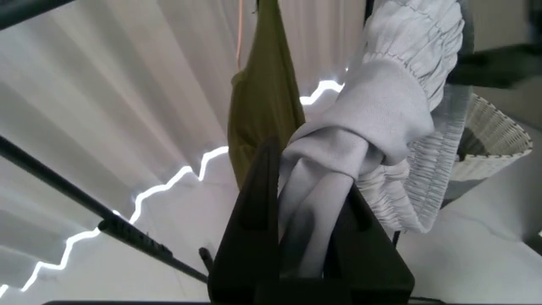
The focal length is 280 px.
**Tell which is farther away: pixel column 180, row 227 or pixel column 441, row 246.**
pixel column 180, row 227

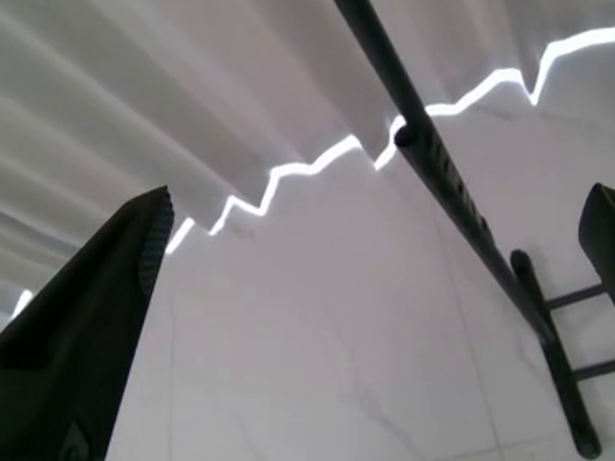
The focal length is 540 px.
**Tell which is farther away: pixel column 269, row 249 or pixel column 385, row 347.**
pixel column 269, row 249

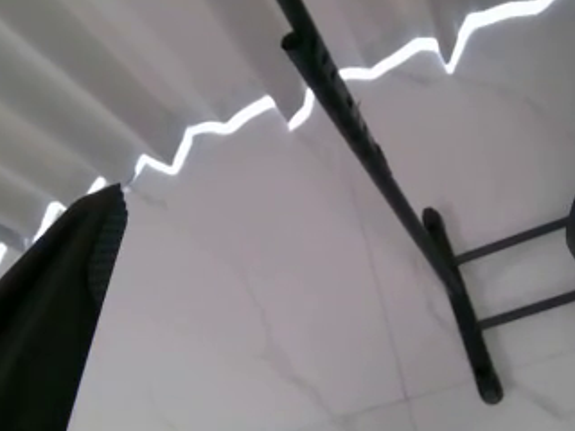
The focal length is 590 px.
**Tell which is farther away: pixel column 363, row 306 or pixel column 396, row 108.**
pixel column 396, row 108

